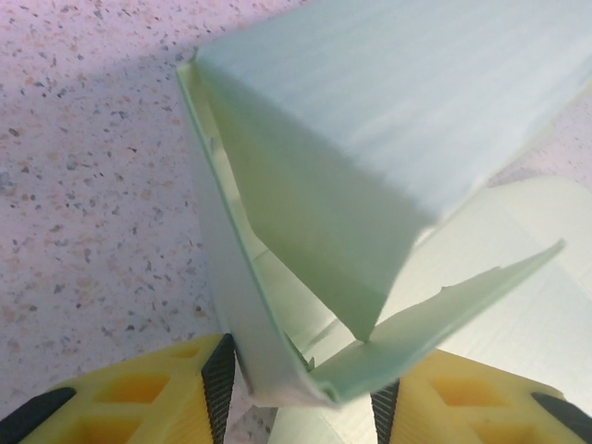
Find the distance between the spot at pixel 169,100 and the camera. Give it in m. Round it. ~0.15 m.
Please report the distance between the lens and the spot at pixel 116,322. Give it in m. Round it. ~0.12 m.
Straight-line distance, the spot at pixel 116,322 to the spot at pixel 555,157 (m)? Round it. ~0.25 m.
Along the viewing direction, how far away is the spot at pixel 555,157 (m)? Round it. ~0.21 m.
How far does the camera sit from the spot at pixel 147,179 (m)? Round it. ~0.14 m.
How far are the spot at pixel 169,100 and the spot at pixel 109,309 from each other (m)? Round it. ~0.09 m.
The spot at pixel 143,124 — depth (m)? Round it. ~0.14 m.
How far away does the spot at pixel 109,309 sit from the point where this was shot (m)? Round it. ~0.12 m.
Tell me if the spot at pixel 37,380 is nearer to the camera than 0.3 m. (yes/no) Yes.
